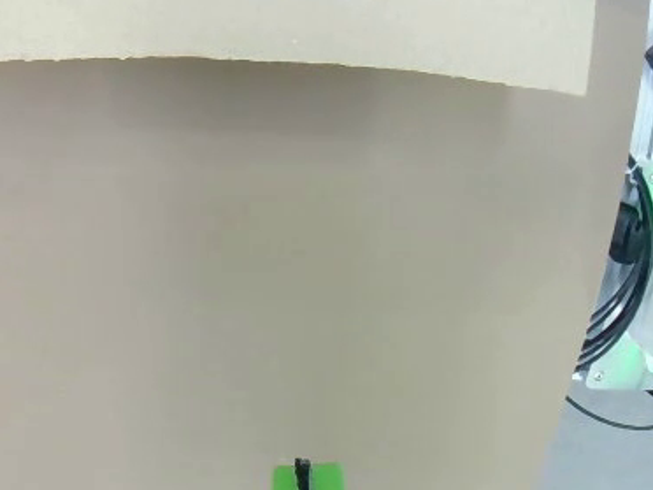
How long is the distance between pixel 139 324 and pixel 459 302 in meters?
0.214

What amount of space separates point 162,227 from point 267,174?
0.073 meters

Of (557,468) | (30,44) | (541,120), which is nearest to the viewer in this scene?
(30,44)

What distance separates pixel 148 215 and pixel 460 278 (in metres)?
0.205

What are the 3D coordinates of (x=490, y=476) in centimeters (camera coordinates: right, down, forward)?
(13.7, 18.2, 48.0)

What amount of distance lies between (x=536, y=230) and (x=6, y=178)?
0.344 m

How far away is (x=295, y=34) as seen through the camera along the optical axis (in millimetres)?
226

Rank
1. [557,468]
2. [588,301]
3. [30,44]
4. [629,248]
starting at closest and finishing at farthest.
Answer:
[30,44]
[588,301]
[629,248]
[557,468]

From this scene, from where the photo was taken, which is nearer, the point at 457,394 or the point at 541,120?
the point at 541,120

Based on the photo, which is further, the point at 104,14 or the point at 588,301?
the point at 588,301

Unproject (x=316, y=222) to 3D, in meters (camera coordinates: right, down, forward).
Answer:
(-0.006, -0.014, 0.394)

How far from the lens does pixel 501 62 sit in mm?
238

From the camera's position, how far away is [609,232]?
41.8 cm

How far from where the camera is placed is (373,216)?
1.303 ft

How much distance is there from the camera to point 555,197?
40.5 centimetres

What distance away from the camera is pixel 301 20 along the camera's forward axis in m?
0.226

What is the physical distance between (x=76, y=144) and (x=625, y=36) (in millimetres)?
355

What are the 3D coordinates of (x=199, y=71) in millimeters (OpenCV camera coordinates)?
(-72, -102, 357)

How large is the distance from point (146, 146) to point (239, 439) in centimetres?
21.9

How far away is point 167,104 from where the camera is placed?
36.0 cm

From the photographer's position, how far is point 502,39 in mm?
237

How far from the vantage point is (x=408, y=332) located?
1.398ft

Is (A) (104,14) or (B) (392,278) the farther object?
(B) (392,278)
